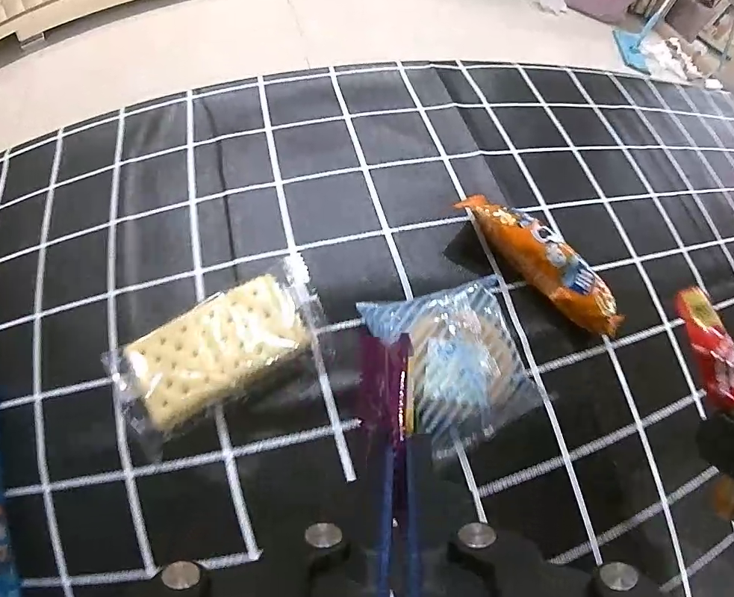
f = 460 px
Of the cloth at (x=614, y=137) and the orange bag at (x=547, y=264), the one with the larger depth is the cloth.
The estimated depth of the blue-striped packet at (x=465, y=369) from the camera is 7.5 in.
The distance between the camera and the cracker pack at (x=215, y=354) comes out to 7.5 in.
The point at (x=572, y=257) has a depth from the camera of 8.6 in.
From the lens, the point at (x=617, y=211) is about 10.6 in away.
In camera coordinates, the point at (x=614, y=491) has a depth of 7.5 in.
Given the point at (x=569, y=4) and the point at (x=585, y=129), the farther one from the lens is the point at (x=569, y=4).
From the camera's viewpoint, the farther of the point at (x=171, y=292) and the point at (x=134, y=464) is the point at (x=171, y=292).
